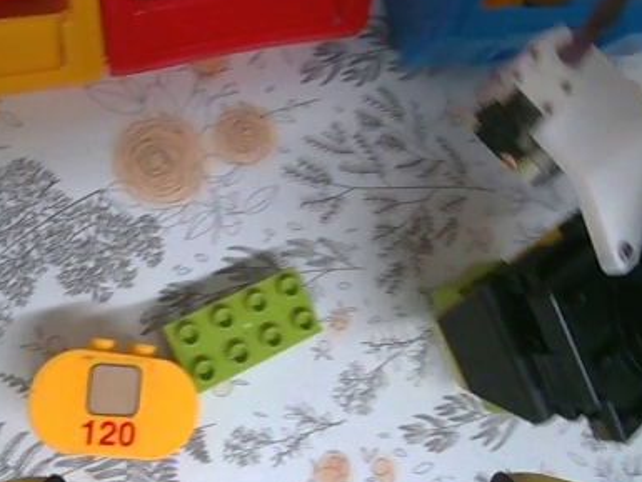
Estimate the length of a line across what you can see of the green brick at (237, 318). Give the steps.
Real size ~ 3.1 cm
Edges: (227, 295), (257, 362)
Apparent size = sqrt((257 - 227)**2 + (362 - 295)**2) = 73 px
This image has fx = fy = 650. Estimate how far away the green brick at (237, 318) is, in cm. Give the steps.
Depth = focal length * real size / apparent size = 650 * 3.1 / 73 = 27.6 cm
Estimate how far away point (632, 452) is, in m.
0.36
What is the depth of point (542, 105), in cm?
20.5
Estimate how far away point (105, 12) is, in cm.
23.8
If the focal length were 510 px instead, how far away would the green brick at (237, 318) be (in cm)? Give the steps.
Depth = focal length * real size / apparent size = 510 * 3.1 / 73 = 21.7 cm
